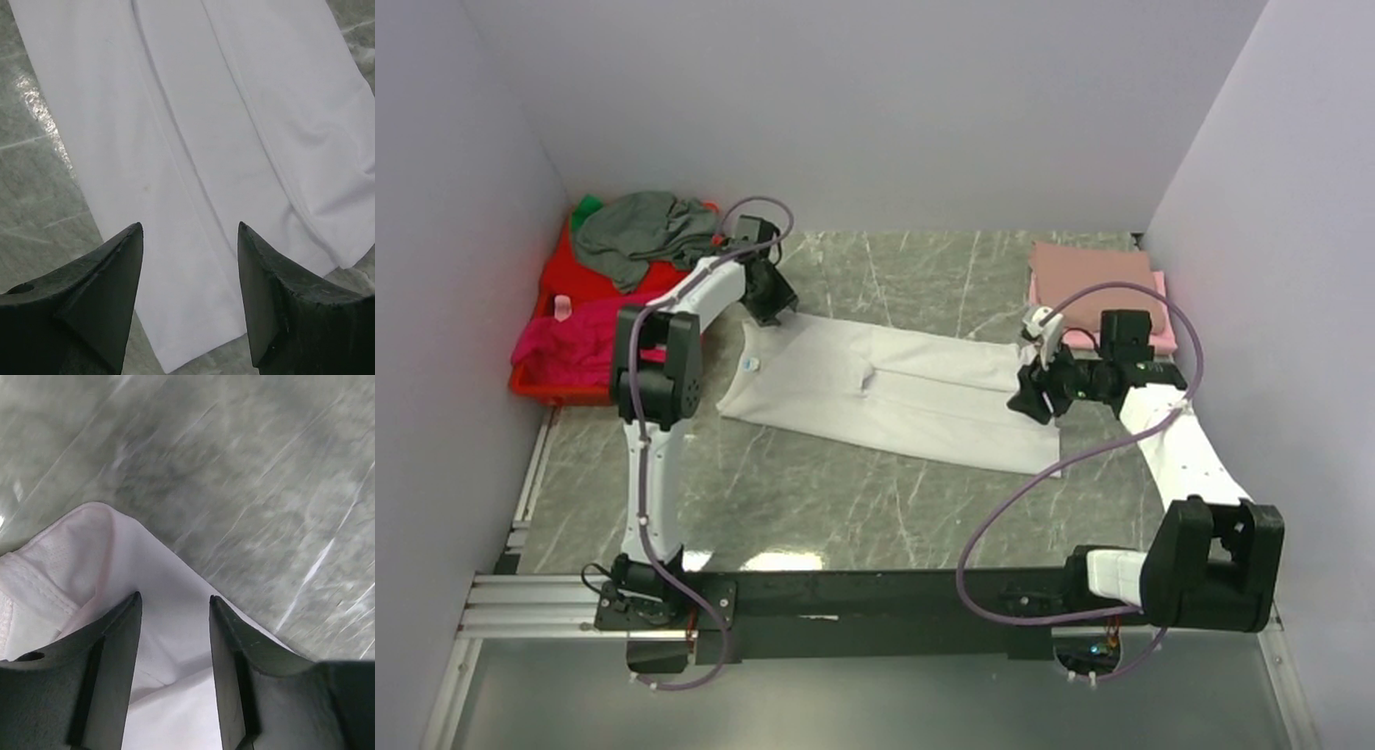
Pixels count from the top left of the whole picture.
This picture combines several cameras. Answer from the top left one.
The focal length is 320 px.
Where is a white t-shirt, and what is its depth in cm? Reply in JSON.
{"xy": [201, 122], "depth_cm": 27.0}
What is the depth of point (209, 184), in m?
0.268
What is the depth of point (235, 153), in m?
0.268
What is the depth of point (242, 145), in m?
0.268
